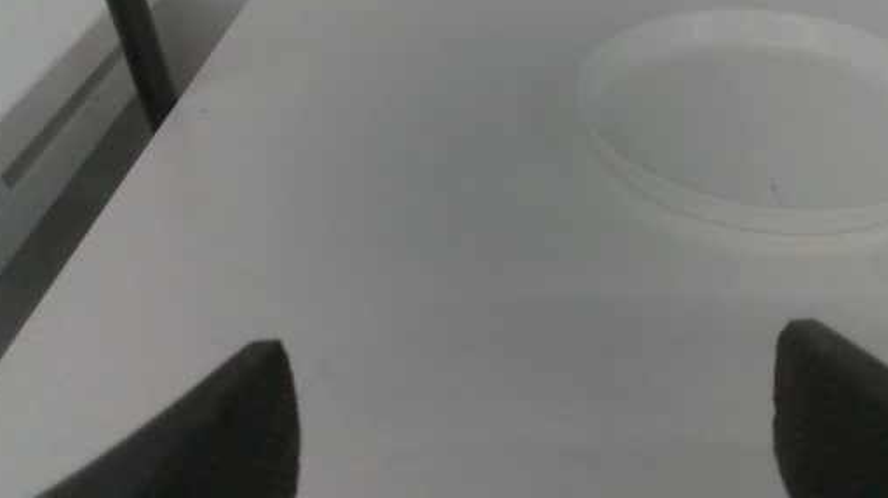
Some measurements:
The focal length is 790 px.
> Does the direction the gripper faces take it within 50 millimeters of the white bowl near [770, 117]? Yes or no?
no
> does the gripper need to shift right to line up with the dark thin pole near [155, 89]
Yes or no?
no
